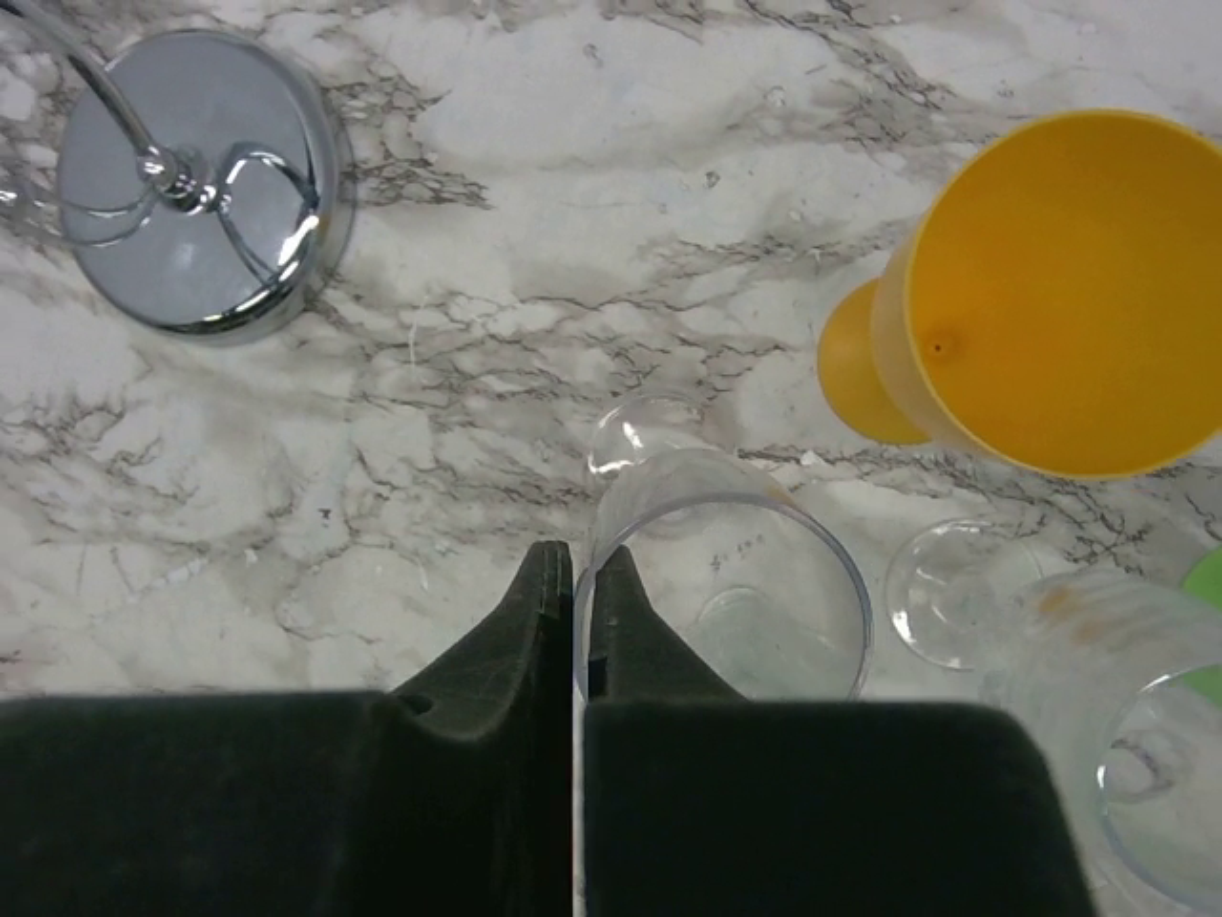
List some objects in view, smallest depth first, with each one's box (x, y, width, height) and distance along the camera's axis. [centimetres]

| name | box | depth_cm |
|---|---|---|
| yellow plastic goblet | [817, 111, 405, 367] | 22.2 |
| round chrome metal stand | [57, 31, 296, 309] | 34.7 |

